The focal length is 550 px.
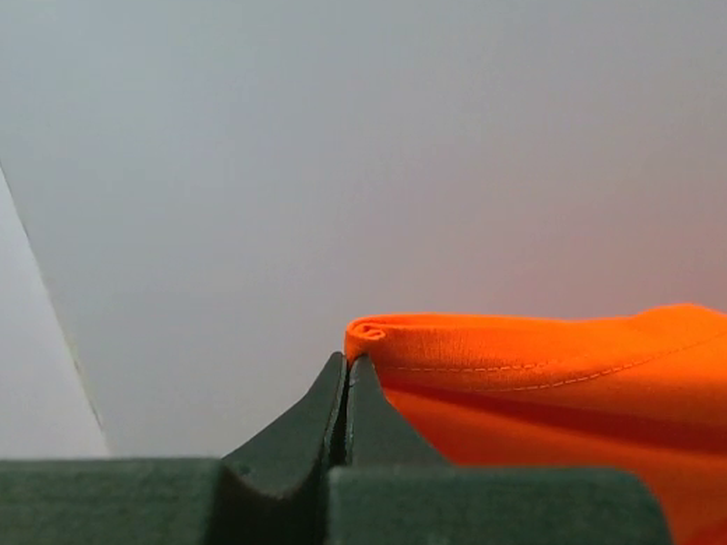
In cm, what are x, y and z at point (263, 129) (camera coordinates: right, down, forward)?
(-5.2, -7.5, 29.2)

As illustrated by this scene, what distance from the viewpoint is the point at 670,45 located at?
0.766 ft

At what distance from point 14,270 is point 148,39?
0.166 metres

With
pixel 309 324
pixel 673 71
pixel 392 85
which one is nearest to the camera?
pixel 673 71

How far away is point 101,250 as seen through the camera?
329mm

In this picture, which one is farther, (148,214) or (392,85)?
(148,214)

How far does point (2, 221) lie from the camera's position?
1.103 ft

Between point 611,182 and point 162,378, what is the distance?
0.902 feet

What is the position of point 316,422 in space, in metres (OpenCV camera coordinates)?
(-0.008, 0.026, 0.094)

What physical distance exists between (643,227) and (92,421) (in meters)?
0.355

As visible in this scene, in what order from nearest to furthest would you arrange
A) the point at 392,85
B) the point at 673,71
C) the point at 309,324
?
the point at 673,71
the point at 392,85
the point at 309,324

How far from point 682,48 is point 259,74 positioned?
19.7 cm

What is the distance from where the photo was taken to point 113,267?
33.0 centimetres

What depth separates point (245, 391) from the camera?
324 mm

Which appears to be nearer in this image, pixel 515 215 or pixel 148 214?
pixel 515 215

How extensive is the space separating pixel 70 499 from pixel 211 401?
0.315 metres

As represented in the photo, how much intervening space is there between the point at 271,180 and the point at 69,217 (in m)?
0.132

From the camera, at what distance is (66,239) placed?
13.10 inches

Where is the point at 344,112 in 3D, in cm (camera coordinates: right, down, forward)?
(-0.9, -8.0, 27.9)

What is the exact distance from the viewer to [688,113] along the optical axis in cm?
23.6

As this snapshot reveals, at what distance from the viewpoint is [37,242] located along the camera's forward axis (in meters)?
0.338

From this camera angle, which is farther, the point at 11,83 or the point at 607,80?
the point at 11,83

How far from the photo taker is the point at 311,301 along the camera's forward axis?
30.2cm
